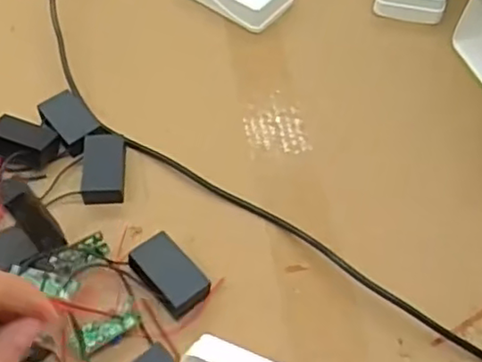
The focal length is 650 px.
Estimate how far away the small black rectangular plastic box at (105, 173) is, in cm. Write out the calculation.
Endpoints: (104, 134), (101, 204)
Real span ~ 5.0 cm
Span in the image = sqrt((104 - 101)**2 + (204 - 134)**2) = 70 px
Depth = focal length * real span / span in the image = 650 * 5.0 / 70 = 46.4 cm
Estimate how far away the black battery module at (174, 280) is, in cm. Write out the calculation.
Endpoints: (141, 242), (196, 305)
Real span ~ 5.2 cm
Span in the image = sqrt((196 - 141)**2 + (305 - 242)**2) = 84 px
Depth = focal length * real span / span in the image = 650 * 5.2 / 84 = 40.2 cm
